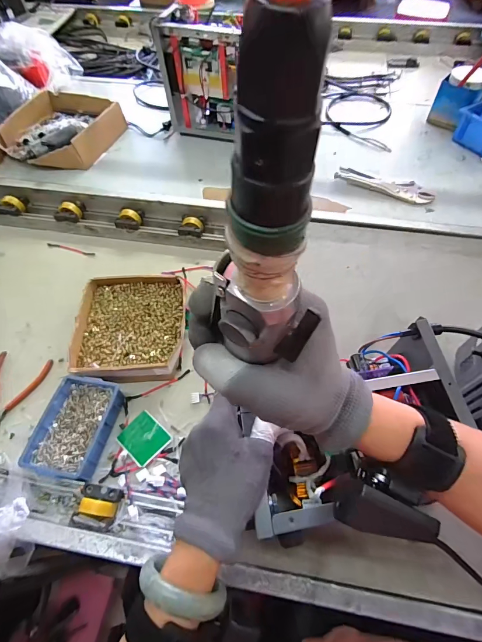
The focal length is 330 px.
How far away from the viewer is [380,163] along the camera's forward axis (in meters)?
0.806

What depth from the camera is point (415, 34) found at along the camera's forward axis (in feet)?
4.123

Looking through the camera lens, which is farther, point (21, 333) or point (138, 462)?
point (21, 333)

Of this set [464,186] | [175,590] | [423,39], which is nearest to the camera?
[175,590]

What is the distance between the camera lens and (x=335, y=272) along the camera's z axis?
0.633 m

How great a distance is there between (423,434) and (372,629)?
1.253 feet

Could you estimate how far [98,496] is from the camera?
46.2 centimetres

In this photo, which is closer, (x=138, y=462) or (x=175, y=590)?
(x=175, y=590)

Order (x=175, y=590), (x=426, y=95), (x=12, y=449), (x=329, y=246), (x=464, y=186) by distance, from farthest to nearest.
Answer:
1. (x=426, y=95)
2. (x=464, y=186)
3. (x=329, y=246)
4. (x=12, y=449)
5. (x=175, y=590)

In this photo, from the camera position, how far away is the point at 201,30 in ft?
2.259

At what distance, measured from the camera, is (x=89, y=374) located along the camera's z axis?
573 millimetres

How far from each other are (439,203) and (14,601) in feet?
3.707

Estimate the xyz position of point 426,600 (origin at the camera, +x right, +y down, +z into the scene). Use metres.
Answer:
(0.211, 0.317, 0.367)

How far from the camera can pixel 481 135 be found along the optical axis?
2.486 feet

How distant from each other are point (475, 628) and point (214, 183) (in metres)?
0.844

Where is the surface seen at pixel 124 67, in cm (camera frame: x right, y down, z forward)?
(-40.7, -88.6, 116.7)

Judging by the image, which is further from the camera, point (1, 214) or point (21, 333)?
point (1, 214)

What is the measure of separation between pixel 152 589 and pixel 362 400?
8.20 inches

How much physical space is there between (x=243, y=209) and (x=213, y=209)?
0.694m

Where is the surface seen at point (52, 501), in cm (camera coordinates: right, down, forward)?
(-26.8, 25.8, 48.3)

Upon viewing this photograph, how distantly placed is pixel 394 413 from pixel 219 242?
1.963ft

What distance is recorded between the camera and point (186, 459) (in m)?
0.312

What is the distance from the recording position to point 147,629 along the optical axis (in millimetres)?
241
